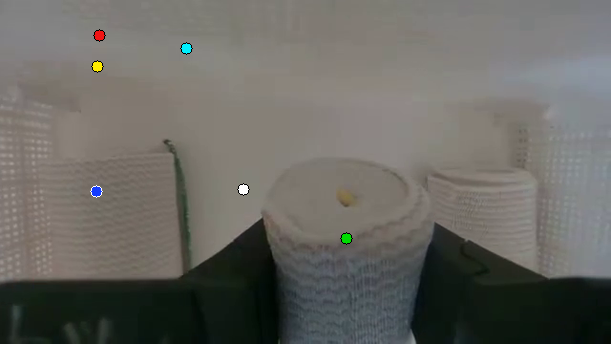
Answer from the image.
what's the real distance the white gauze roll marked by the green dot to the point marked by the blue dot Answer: 154 mm
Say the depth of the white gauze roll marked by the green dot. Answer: 68 mm
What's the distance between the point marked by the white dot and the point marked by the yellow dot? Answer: 107 mm
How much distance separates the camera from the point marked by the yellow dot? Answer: 171 mm
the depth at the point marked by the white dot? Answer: 183 mm
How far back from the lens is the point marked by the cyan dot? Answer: 175 mm
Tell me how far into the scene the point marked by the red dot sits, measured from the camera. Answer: 170 mm
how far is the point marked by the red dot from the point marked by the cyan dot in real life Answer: 47 mm
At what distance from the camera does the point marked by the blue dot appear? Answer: 164 mm
